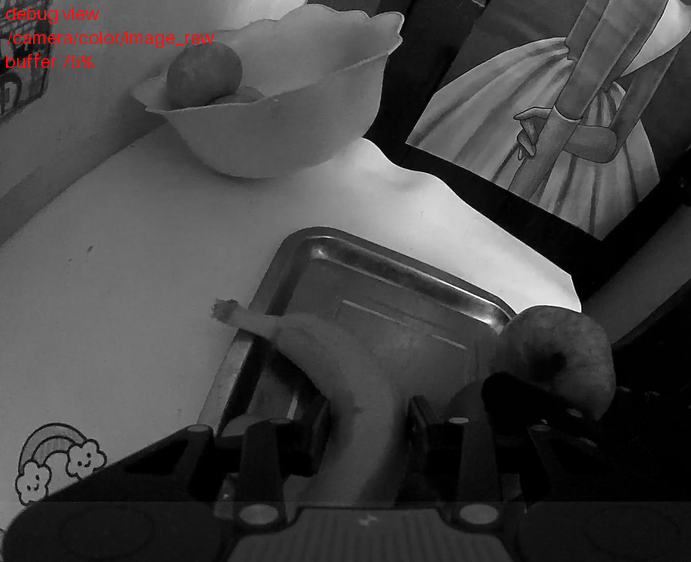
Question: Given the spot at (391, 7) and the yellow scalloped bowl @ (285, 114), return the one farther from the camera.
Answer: spot at (391, 7)

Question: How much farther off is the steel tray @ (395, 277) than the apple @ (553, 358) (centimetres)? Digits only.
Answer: 14.4

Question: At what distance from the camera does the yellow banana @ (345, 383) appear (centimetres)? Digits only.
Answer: 15.0

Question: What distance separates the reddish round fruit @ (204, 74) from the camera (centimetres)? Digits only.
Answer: 24.4

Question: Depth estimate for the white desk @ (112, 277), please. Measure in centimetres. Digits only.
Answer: 20.5

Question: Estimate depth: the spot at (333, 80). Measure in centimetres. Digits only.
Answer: 20.4

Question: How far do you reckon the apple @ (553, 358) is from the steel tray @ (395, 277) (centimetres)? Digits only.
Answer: 15.6

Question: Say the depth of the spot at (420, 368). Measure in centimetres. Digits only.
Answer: 24.1

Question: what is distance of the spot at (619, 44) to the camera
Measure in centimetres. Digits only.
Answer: 44.5

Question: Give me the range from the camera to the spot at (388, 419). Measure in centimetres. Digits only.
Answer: 13.5

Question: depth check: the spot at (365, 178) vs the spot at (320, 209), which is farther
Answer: spot at (365, 178)

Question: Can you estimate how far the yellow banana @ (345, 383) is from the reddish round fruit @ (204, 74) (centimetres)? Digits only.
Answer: 24.9

